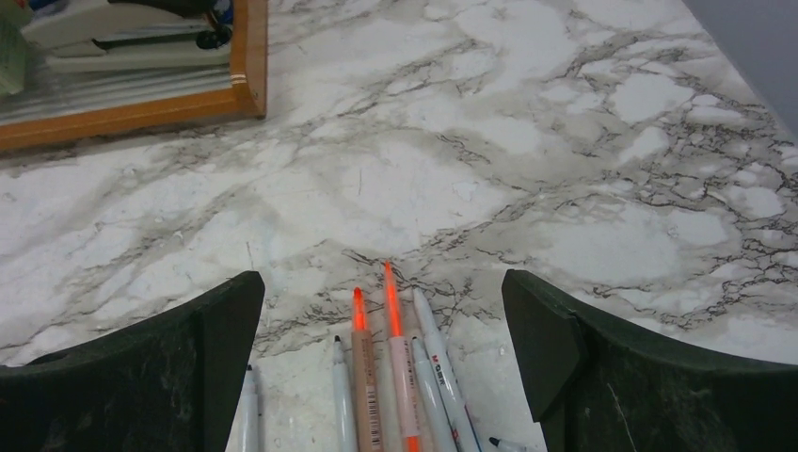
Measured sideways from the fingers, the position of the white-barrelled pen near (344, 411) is 22 mm left.
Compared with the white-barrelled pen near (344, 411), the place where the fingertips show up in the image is higher.
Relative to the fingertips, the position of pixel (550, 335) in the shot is lower.
